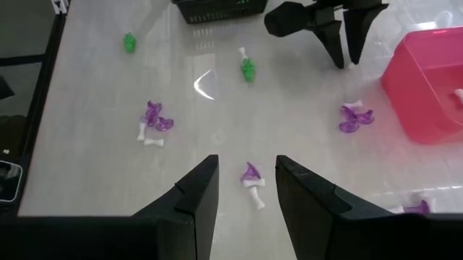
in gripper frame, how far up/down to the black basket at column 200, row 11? The gripper's vertical error to the black basket at column 200, row 11, expressed in its own frame, is 10 centimeters up.
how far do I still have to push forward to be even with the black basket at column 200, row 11 Projected onto the approach axis, the distance from the fingertips to the black basket at column 200, row 11 comes to 31 centimeters.
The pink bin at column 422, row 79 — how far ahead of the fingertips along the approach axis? To be level with the pink bin at column 422, row 79, the gripper must still advance 16 centimeters.
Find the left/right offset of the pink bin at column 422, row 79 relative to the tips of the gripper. The lateral offset of the pink bin at column 422, row 79 from the gripper fingertips is 19 centimeters right.
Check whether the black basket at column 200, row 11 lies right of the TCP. No
